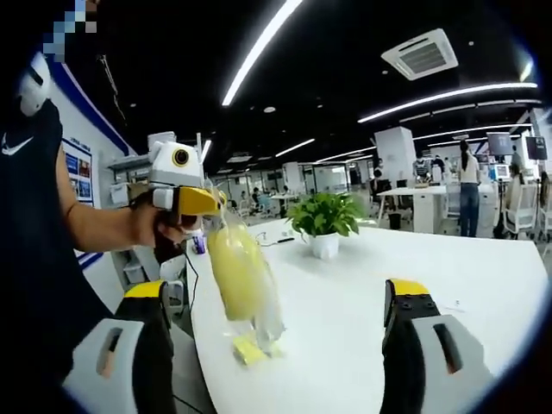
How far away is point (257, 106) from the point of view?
3.146m

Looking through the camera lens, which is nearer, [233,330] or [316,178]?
[233,330]

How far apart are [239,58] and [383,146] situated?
4644 millimetres

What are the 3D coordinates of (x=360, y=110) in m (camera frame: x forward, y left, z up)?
(3.444, -1.900, 2.122)

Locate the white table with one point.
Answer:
(448, 285)

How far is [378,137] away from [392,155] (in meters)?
0.738

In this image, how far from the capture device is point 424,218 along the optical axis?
2258 millimetres

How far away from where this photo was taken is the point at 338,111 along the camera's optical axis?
356.4 centimetres

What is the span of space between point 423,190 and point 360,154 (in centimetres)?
317.4

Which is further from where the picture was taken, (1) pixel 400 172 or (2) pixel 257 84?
(1) pixel 400 172

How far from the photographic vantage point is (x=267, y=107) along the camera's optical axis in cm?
322.9

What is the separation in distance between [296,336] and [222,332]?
209 millimetres

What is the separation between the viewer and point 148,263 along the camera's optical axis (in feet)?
3.736

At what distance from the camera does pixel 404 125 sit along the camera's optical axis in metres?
4.077

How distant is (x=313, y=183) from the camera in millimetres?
5845

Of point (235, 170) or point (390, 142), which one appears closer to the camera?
point (390, 142)

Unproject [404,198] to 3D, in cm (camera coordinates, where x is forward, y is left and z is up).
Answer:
(332.9, -280.2, 11.3)

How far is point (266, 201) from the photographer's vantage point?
228.63 inches
